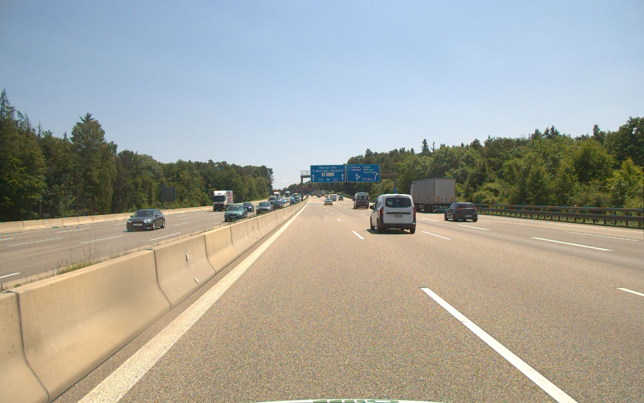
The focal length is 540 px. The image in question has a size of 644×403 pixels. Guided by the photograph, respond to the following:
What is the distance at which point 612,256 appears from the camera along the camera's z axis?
14.9 meters

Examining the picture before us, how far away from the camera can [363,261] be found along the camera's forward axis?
44.9 feet

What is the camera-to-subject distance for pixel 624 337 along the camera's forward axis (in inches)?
243

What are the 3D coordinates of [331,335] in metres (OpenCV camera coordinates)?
(0.05, 1.49, 6.19)

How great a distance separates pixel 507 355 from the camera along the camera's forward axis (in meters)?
5.42

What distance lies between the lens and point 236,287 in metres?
9.51

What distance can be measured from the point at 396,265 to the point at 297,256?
10.7 ft

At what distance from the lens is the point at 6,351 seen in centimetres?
377

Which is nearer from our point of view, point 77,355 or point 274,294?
point 77,355

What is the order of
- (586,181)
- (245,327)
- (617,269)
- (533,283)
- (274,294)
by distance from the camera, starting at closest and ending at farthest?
(245,327)
(274,294)
(533,283)
(617,269)
(586,181)

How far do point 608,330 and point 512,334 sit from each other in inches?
48.3

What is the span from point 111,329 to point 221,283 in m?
4.48

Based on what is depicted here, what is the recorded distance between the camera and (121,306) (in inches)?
236

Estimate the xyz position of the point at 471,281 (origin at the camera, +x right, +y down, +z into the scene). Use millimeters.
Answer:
(2793, 1524, 10460)

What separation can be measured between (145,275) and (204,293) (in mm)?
2025

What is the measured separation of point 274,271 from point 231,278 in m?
1.32

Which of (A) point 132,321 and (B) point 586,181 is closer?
(A) point 132,321

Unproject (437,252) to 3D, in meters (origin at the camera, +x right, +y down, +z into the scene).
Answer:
(3.27, 1.53, 16.10)

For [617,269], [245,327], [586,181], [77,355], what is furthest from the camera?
[586,181]

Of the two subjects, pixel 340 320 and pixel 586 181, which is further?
pixel 586 181

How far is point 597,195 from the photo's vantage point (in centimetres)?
4625

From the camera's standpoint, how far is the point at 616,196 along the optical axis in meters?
44.0

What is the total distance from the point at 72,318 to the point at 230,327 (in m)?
2.12
